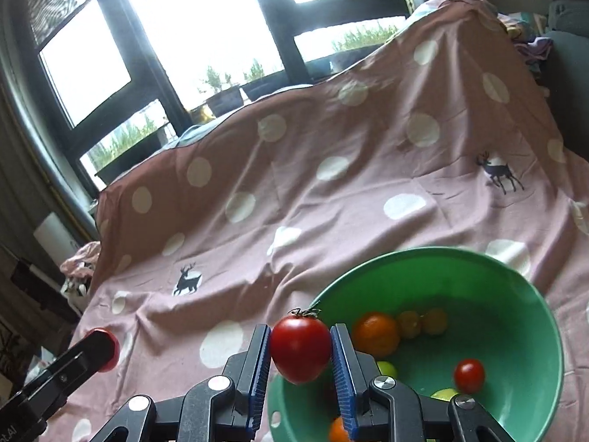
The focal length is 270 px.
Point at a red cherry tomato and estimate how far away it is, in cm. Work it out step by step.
Pixel: (301, 342)
Edge pixels: (275, 363), (327, 328)
Size in pixels = √((327 - 275)² + (363 - 328)²) = 63 px
True size ≈ 2.7 cm
Distance from the camera = focal length · true size / size in pixels = 270 · 2.7 / 63 = 11.6 cm
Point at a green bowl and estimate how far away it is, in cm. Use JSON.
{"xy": [501, 322], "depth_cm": 18.6}
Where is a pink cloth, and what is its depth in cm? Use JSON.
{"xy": [320, 179], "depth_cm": 49.3}
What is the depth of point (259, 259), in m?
0.415
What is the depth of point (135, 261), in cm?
61.1
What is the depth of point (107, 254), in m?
0.624
